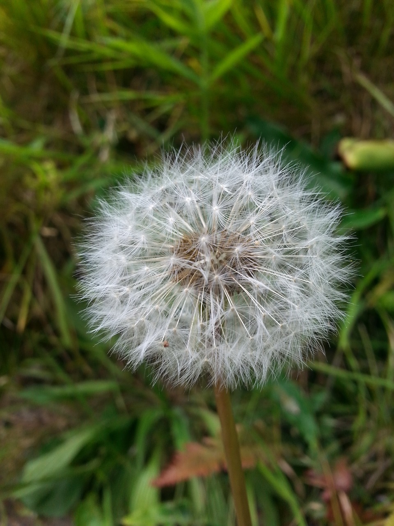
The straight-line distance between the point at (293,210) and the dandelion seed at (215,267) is 1.8 cm.
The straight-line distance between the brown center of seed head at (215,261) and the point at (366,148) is 6.6 cm.
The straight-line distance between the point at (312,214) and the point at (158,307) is 3.3 cm.
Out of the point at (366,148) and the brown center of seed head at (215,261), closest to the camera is the brown center of seed head at (215,261).
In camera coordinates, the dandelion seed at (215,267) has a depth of 11.1 cm.
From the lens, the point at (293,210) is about 11.6 cm away.
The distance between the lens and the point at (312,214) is 11.8 cm.
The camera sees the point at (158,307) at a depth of 11.3 cm.
